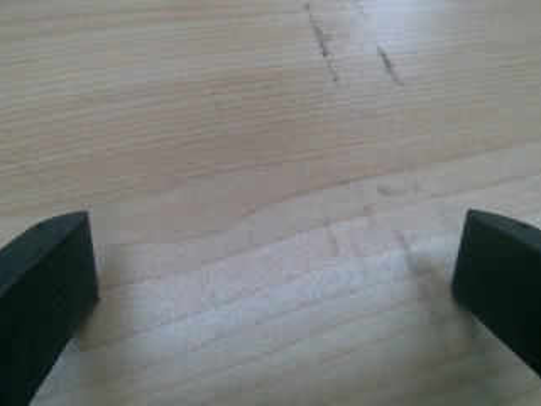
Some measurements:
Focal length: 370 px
If you stretched a string from pixel 262,188 straight to pixel 81,178, how long would it be (centimetres)? Return JSON. Answer: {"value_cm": 5.5}
What distance separates pixel 81,178 from the camera (centimetres)? Return JSON. Answer: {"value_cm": 10.7}
At what distance from the camera does pixel 103,207 appear (centimetres)? Return JSON. Answer: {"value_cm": 10.4}
How far is pixel 83,185 from where the picture was taken (centimetres)? Return JSON. Answer: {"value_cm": 10.6}
